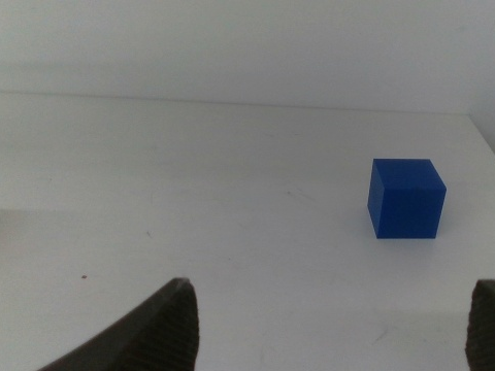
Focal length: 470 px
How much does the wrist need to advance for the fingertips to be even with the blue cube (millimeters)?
251 mm.
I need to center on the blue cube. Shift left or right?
Right.
